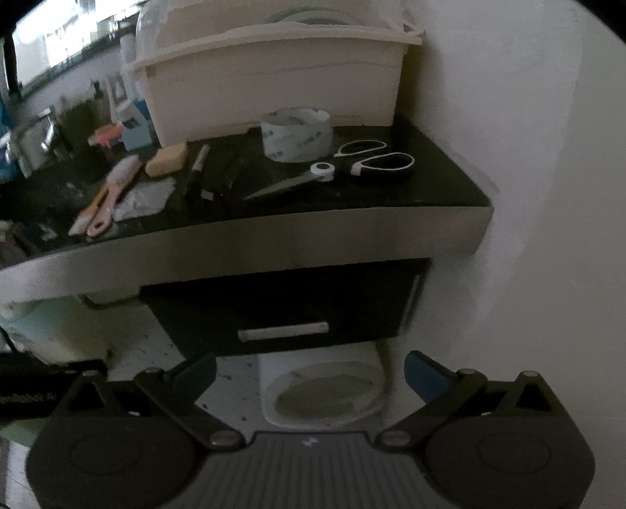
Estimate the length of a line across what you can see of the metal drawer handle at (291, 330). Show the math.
Physical span: about 14.2 cm
Edges: (238, 336), (328, 326)
Span in the image = sqrt((328 - 238)^2 + (336 - 326)^2) = 91 px
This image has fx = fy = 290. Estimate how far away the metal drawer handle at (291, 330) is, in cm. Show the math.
Depth = focal length * physical span / span in the image = 290 * 14.2 / 91 = 45.3 cm
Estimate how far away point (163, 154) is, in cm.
30.6
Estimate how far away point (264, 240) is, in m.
0.259
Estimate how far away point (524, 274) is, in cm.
22.6
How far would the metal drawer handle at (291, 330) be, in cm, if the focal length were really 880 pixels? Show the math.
Depth = focal length * physical span / span in the image = 880 * 14.2 / 91 = 137.3 cm
